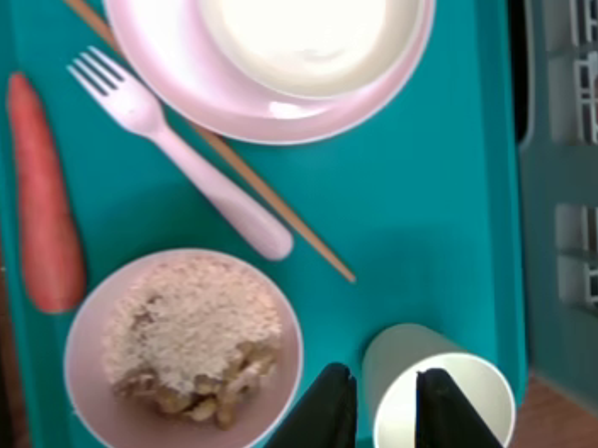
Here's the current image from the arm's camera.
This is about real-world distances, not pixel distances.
line length pixel (148, 12) to pixel (186, 63): 1.3 inches
depth at pixel (223, 277): 13.3 inches
lens-to-pixel (186, 63) distance: 12.8 inches
